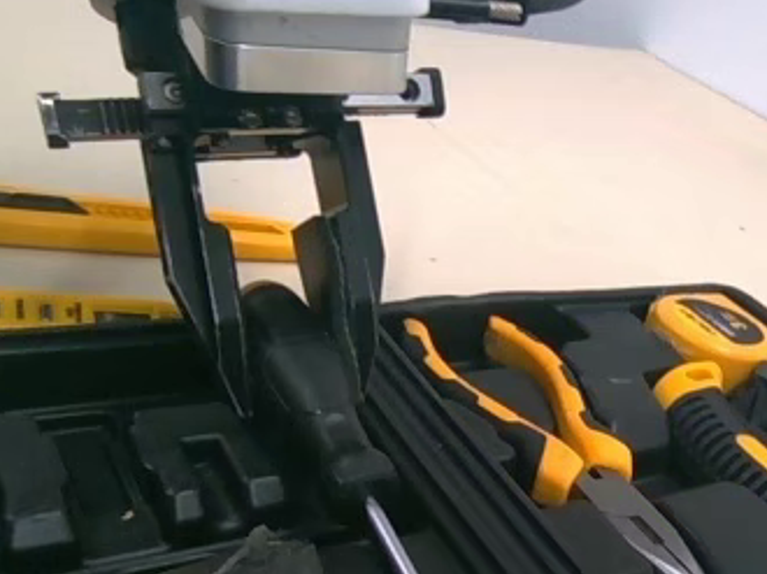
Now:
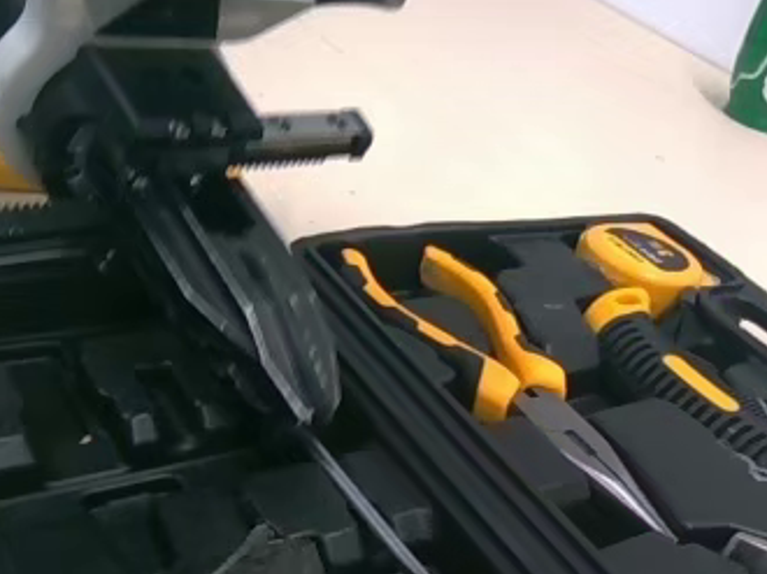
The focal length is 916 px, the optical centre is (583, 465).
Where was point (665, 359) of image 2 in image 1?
[738, 438]
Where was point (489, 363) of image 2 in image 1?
[551, 441]
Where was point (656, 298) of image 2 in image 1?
[729, 373]
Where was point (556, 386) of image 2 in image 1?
[622, 467]
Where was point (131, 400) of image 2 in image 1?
[176, 475]
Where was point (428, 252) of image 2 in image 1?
[492, 322]
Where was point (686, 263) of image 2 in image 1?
[761, 336]
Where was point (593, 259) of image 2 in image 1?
[663, 331]
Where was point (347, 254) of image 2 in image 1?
[408, 324]
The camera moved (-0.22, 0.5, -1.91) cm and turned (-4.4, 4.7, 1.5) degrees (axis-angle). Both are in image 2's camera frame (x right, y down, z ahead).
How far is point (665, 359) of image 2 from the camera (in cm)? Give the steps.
Match in image 1: (738, 438)
Lens distortion: small
With the camera's turn undone = (738, 438) rotated by (4.4, -4.7, -1.5) degrees = (661, 365)
Parallax in y = 365 - 359 = 6 px, too small to triangulate
Estimated depth ≈ 32.0 cm
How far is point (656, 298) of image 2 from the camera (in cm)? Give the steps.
Match in image 1: (729, 373)
Lens distortion: small
With the camera's turn undone = (729, 373) rotated by (4.4, -4.7, -1.5) degrees = (651, 300)
Parallax in x = 651 - 656 = -5 px, too small to triangulate
Estimated depth ≈ 36.4 cm
